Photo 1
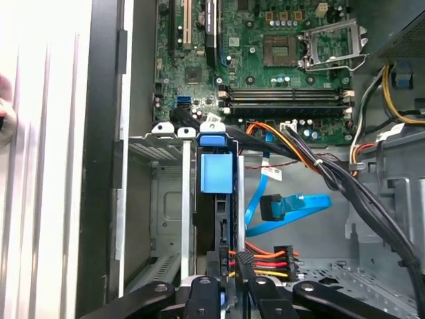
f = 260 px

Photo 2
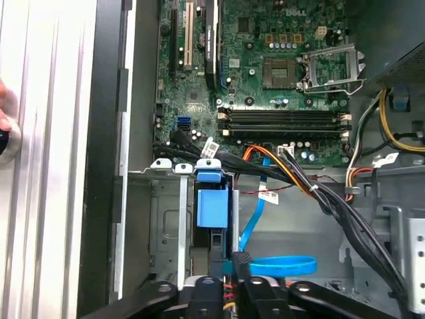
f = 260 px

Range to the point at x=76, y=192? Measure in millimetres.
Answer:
352 millimeters
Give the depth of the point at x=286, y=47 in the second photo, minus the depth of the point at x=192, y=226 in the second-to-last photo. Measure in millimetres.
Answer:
158 millimeters
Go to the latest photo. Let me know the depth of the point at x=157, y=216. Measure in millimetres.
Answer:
338 millimeters
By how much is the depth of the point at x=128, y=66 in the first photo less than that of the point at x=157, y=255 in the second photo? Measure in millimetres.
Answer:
156 millimeters
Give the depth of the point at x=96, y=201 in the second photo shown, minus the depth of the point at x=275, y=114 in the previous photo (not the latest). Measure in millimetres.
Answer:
-136 millimeters
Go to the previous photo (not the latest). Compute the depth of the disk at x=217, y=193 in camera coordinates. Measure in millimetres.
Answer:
180 millimeters
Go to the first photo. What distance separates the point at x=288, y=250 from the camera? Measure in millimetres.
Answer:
182 millimeters
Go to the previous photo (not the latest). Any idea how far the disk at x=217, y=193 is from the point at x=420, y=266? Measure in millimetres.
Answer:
147 millimeters
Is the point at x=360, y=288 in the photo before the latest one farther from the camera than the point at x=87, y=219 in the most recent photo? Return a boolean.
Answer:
true
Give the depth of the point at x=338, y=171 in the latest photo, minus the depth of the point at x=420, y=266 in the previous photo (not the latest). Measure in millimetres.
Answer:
150 millimeters
